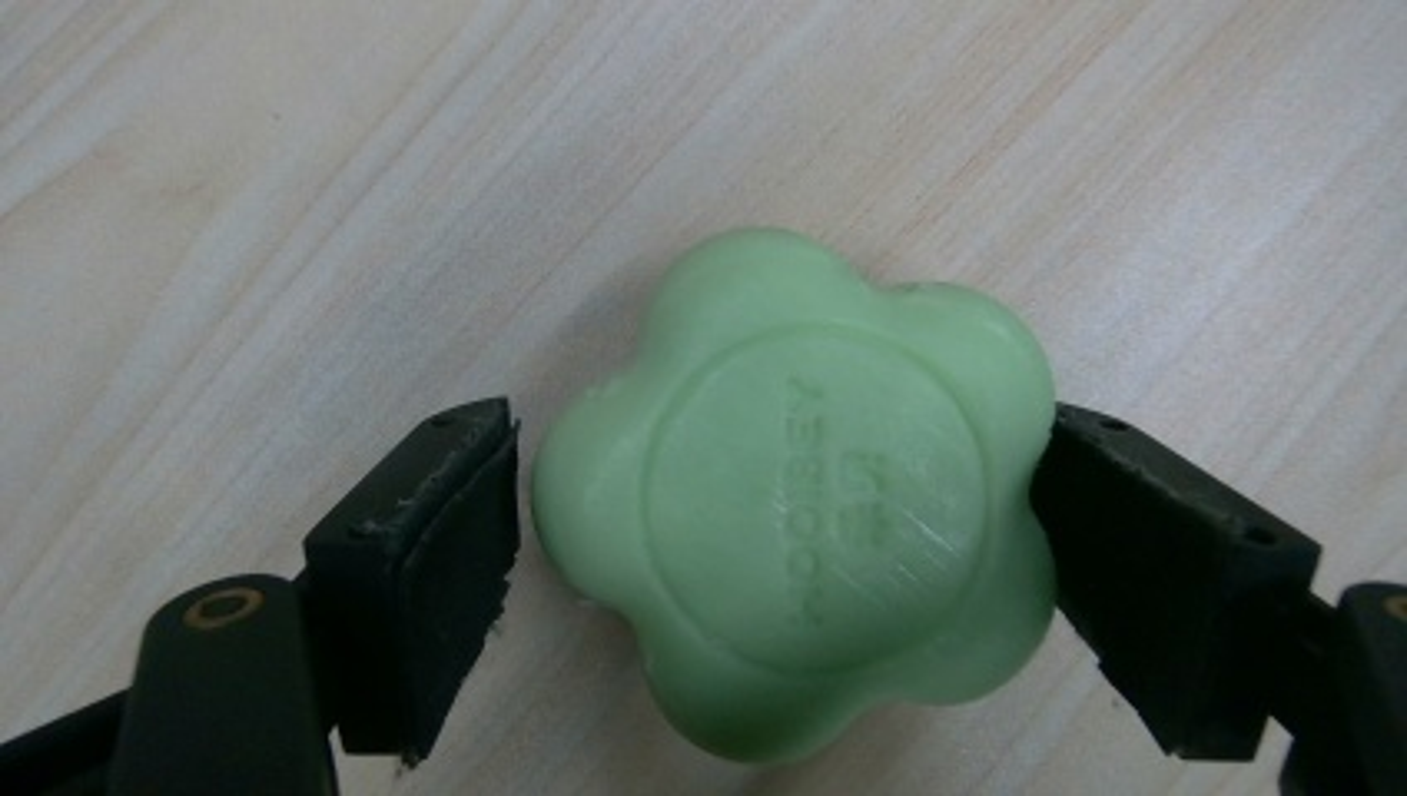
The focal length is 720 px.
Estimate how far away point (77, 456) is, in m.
0.115
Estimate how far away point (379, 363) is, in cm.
11.5
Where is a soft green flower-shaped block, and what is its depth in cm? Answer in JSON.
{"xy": [784, 475], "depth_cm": 7.9}
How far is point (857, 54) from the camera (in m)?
0.116
